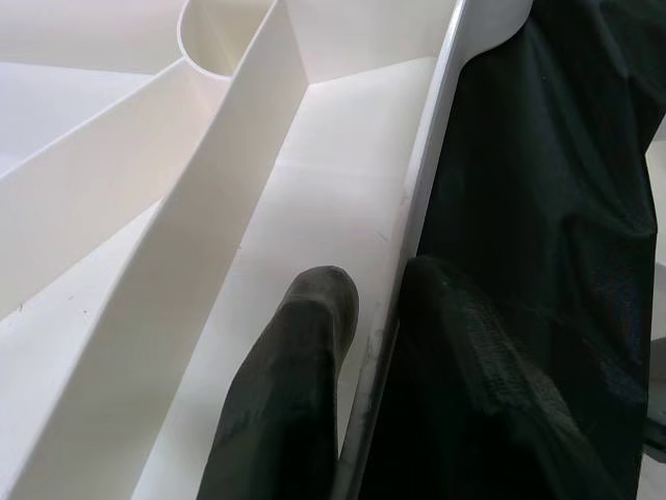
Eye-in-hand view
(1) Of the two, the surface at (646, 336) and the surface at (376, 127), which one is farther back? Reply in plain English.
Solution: Comparing the surface at (646, 336) with the surface at (376, 127), the object at greater depth is the surface at (376, 127).
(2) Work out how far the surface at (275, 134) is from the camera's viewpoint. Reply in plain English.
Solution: The depth of the surface at (275, 134) is 16.8 cm.
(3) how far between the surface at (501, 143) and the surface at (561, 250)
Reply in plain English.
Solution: The straight-line distance between the surface at (501, 143) and the surface at (561, 250) is 4.3 cm.
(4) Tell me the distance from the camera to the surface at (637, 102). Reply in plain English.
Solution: The scene depth at the surface at (637, 102) is 13.6 cm.
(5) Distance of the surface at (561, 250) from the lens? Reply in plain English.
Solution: From the viewpoint of this photo, the surface at (561, 250) is 11.6 cm away.
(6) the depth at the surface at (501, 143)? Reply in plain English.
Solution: The scene depth at the surface at (501, 143) is 13.9 cm.
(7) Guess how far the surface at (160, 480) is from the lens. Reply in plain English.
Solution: Along the camera's viewing axis, the surface at (160, 480) is 11.7 cm out.
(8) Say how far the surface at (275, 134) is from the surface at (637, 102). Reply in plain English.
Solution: The distance from the surface at (275, 134) to the surface at (637, 102) is 12.7 cm.
